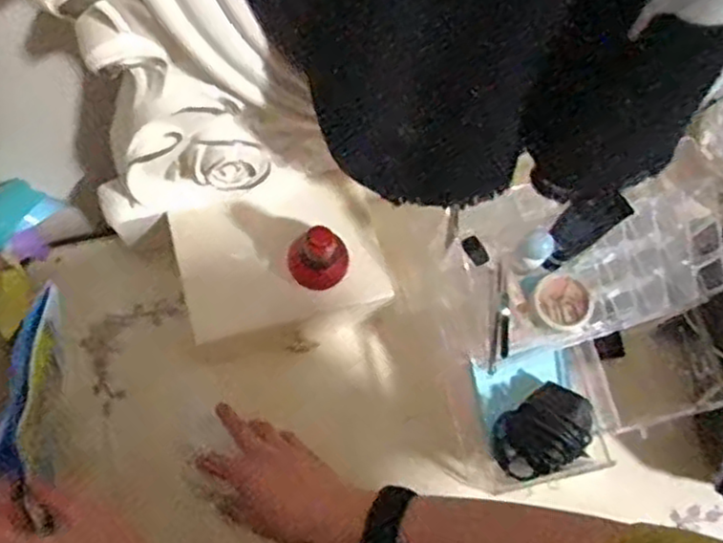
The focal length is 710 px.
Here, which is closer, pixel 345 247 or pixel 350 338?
pixel 345 247

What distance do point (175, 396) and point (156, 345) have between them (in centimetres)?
5.3

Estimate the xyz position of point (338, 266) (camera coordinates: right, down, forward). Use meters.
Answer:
(-0.019, -0.004, 0.598)

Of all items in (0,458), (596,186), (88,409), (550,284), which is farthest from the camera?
(88,409)

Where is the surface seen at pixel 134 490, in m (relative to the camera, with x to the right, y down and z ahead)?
(-0.208, 0.200, 0.641)

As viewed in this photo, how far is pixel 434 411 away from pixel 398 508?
0.628 feet

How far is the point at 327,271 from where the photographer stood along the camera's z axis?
0.60 metres

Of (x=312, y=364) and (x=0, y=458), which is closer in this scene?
(x=0, y=458)

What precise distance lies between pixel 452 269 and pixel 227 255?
0.649 ft

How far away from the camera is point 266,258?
2.108 ft

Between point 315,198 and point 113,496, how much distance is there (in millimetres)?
321

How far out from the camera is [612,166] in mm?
480

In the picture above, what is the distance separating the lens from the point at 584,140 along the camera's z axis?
47.4cm

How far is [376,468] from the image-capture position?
0.68m

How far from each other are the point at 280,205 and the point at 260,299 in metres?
0.09

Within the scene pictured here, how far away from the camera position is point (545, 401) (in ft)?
1.94

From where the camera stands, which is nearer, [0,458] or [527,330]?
[0,458]

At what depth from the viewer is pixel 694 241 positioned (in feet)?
1.93

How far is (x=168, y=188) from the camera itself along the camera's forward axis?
61.8 centimetres

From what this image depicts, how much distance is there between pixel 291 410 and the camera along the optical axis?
27.18 inches

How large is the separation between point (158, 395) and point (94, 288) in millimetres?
124

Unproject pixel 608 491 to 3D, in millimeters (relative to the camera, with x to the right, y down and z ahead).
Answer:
(234, 209, 685)

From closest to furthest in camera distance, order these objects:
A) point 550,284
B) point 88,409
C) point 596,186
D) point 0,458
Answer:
point 0,458 < point 596,186 < point 550,284 < point 88,409
